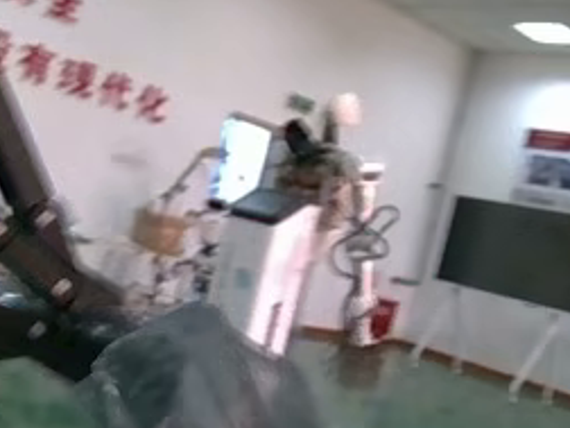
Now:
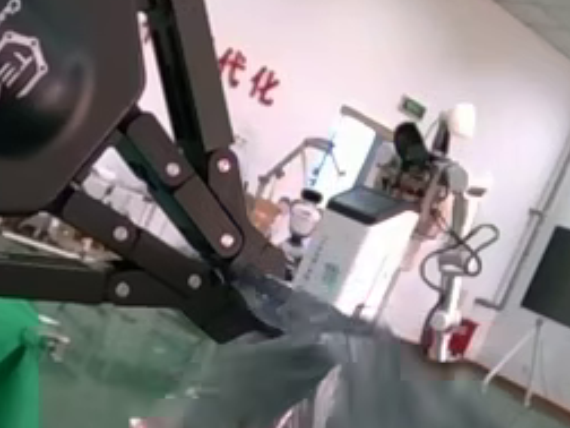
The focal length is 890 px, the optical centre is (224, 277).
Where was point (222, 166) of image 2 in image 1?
[45, 218]
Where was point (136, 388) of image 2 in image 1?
[71, 426]
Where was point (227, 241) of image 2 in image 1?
[63, 286]
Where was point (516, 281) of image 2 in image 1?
[429, 255]
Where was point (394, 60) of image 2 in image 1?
[276, 59]
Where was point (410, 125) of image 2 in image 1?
[296, 122]
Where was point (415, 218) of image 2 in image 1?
[316, 211]
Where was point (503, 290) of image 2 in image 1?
[417, 266]
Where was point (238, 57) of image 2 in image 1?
[123, 80]
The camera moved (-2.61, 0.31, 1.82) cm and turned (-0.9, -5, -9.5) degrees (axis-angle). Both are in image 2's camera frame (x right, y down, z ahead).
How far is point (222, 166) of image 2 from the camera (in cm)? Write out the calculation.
Same point in image 1: (45, 218)
Lens distortion: small
Without the rotation = (45, 218) rotated by (0.9, 5, 9.5) degrees = (137, 183)
Parallax in x = 137 - 222 = -85 px
Pixels from centre = 137 - 224 = -87 px
Depth = (focal length * move right - pixels from centre * move ahead) / parallax = (890 * (-2.61) - (-87) * 1.82) / (-85) = (-2322.9 - (-158.34)) / (-85) = -2164.56 / (-85) = 25.5 cm
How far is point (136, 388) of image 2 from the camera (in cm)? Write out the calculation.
Same point in image 1: (71, 426)
Lens distortion: small
Without the rotation = (71, 426) rotated by (0.9, 5, 9.5) degrees = (129, 389)
Parallax in x = 129 - 136 = -7 px, too small to triangulate
Estimated depth: about 400.0 cm
